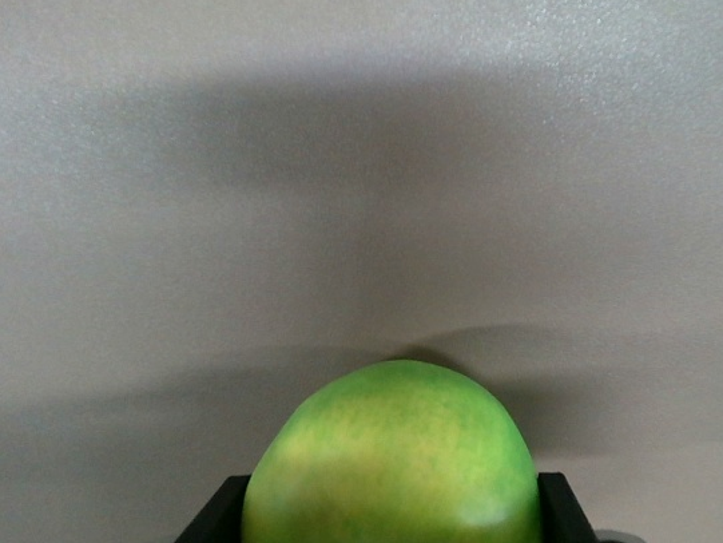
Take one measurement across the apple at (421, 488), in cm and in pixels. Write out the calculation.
Physical span ≈ 7.2 cm
Opposite edges: (247, 488), (536, 488)
Span in pixels = 536 - 247 = 289 px
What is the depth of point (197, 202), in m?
0.151
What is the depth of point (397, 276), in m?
0.157
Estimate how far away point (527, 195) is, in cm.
14.6
